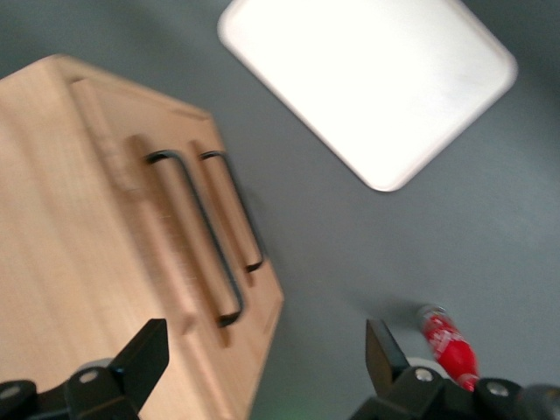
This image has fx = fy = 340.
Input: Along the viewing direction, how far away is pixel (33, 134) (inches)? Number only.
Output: 9.6
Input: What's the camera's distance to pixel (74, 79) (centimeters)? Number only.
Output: 24.8
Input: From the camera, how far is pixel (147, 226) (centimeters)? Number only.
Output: 27.0
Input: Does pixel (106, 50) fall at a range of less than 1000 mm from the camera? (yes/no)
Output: Yes.
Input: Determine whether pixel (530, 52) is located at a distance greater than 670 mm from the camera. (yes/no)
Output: No.
